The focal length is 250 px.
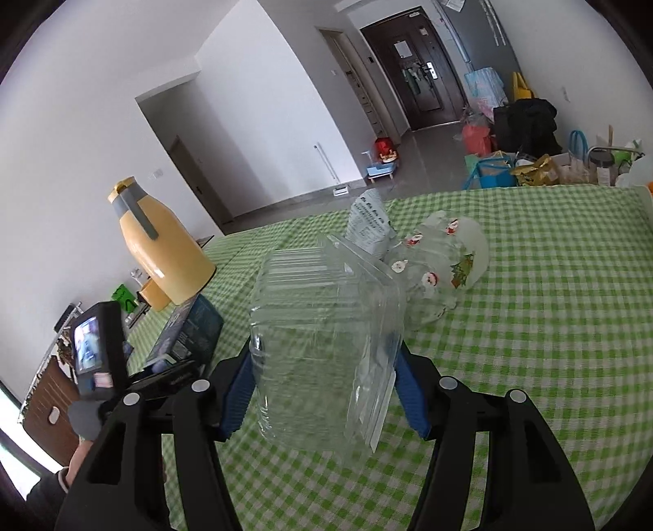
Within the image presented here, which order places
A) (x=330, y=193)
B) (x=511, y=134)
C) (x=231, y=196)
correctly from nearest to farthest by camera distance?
(x=511, y=134), (x=330, y=193), (x=231, y=196)

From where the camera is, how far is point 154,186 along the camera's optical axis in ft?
7.008

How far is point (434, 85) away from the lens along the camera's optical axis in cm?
302.1

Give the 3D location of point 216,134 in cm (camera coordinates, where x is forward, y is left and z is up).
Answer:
(303.4, 154.8, 196.7)

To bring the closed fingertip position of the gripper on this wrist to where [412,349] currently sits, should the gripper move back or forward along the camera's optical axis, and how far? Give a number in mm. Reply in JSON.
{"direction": "forward", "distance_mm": 52}

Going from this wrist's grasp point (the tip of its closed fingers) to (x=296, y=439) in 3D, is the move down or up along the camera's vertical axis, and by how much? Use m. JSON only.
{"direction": "down", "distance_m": 0.047}

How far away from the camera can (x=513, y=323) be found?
0.147 meters

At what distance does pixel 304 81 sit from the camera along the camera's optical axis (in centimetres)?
201.4

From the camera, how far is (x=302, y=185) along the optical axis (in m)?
3.069

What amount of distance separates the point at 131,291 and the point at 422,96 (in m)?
4.963

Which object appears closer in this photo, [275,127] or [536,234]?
[536,234]

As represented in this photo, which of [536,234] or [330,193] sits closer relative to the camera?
[536,234]

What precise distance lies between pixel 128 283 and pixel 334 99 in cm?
287.0

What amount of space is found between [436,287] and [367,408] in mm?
108

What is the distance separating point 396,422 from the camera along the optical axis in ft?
0.466

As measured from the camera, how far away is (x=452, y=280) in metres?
0.170

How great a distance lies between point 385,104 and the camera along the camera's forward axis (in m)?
3.181

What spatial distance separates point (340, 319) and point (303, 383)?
3.3 cm

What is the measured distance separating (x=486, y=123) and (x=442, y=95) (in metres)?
2.001

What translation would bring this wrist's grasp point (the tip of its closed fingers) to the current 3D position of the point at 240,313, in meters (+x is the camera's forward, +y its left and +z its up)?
(0.219, 0.122, -0.026)

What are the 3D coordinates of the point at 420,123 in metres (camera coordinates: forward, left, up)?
(3.647, -1.720, 2.581)

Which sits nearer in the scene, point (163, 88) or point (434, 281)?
point (434, 281)

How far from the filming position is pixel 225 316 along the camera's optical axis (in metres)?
0.364

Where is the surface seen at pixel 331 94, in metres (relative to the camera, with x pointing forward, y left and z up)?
(2.225, -0.087, 1.885)

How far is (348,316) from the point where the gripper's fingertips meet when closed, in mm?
33

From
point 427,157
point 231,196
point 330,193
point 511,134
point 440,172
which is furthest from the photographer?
point 231,196

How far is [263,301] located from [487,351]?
15.5 centimetres
